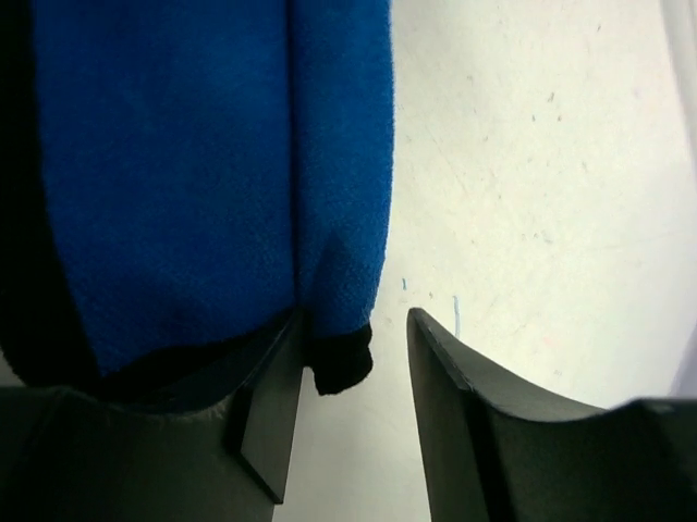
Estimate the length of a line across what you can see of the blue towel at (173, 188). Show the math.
Physical size ≈ 9.8 cm
Endpoints: (35, 188), (390, 188)
Size in the image = 390 - 35 = 355 px
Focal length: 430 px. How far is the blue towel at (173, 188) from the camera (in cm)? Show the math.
Distance from the camera = focal length · physical size / size in the image = 430 · 9.8 / 355 = 11.9 cm
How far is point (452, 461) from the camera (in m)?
0.089
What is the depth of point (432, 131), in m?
0.185
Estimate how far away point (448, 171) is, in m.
0.195
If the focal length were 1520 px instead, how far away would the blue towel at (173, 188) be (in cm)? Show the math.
Distance from the camera = focal length · physical size / size in the image = 1520 · 9.8 / 355 = 42.0 cm
